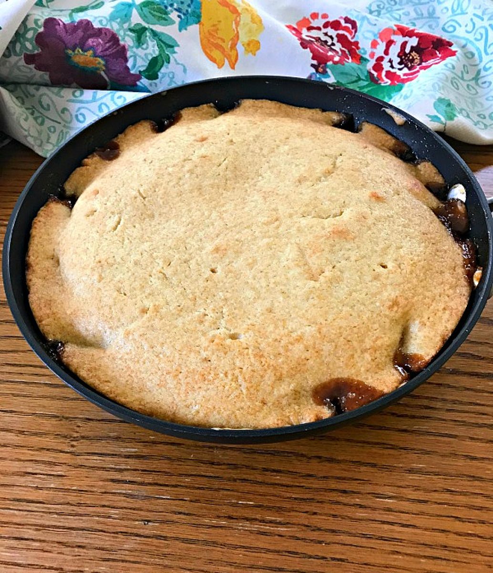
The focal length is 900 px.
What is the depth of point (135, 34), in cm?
61.5
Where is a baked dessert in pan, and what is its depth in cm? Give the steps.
Position in the image: (249, 265)
Endpoints: (26, 275), (472, 258)
Size in the image = √((472 − 26)² + (275 − 258)²) = 446 px
Actual size ≈ 24.5 cm
Distance from the camera = focal length × actual size ÷ size in the image = 900 × 24.5 ÷ 446 = 49.4 cm
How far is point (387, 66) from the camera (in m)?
0.626
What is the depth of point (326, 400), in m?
0.457
